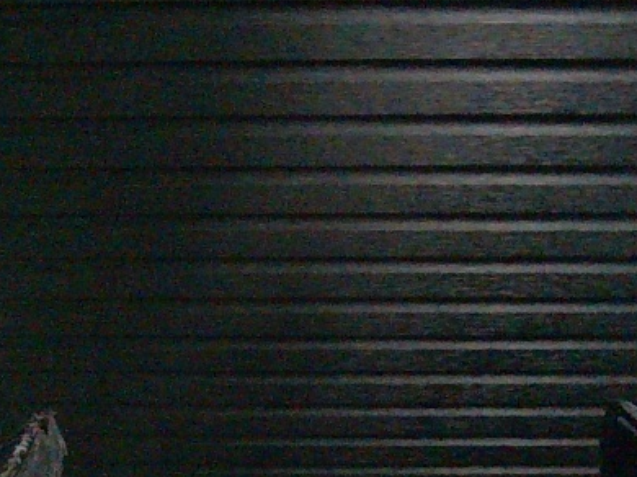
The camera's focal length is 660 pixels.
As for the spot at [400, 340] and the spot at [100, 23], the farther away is the spot at [400, 340].
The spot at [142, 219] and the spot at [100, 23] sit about 0.082 meters from each other.
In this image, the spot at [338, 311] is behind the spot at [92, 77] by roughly 0.054 meters.
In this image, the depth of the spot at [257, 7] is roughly 0.256 meters.
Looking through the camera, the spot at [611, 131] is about 0.289 meters away.
